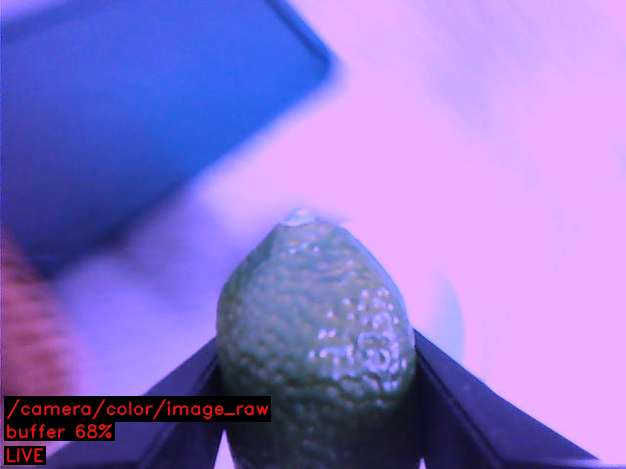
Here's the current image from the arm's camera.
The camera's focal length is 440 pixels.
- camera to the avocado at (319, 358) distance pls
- Roughly 9.1 centimetres.
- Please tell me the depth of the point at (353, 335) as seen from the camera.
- Roughly 9.4 centimetres.
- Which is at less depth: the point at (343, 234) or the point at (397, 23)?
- The point at (343, 234).
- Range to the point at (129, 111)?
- Roughly 29.7 centimetres.
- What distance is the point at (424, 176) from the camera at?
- Roughly 36.1 centimetres.
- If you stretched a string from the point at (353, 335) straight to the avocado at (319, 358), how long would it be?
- Roughly 0.9 centimetres.
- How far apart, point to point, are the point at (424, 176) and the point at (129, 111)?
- Roughly 22.3 centimetres.
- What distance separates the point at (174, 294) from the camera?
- Roughly 27.3 centimetres.
